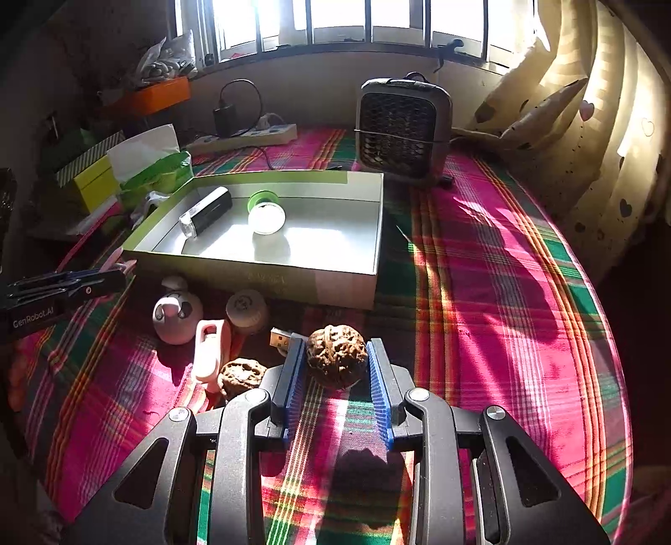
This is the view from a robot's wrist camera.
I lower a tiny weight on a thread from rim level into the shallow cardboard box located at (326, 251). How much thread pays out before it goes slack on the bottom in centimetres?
Approximately 3.5cm
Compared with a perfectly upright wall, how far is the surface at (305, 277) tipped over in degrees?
Approximately 0°
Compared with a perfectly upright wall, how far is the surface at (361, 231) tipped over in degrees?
Approximately 89°
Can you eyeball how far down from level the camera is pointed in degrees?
Approximately 46°
